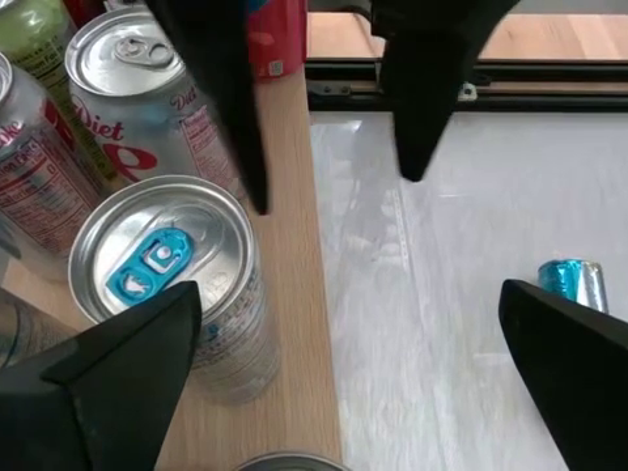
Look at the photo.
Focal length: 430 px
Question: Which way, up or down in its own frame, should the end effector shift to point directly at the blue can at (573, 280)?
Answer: down

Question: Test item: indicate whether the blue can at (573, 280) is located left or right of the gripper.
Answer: right

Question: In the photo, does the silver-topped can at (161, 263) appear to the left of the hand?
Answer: yes

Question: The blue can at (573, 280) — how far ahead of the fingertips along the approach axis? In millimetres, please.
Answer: approximately 228 mm

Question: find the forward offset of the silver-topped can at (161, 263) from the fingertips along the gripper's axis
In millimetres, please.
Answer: approximately 15 mm

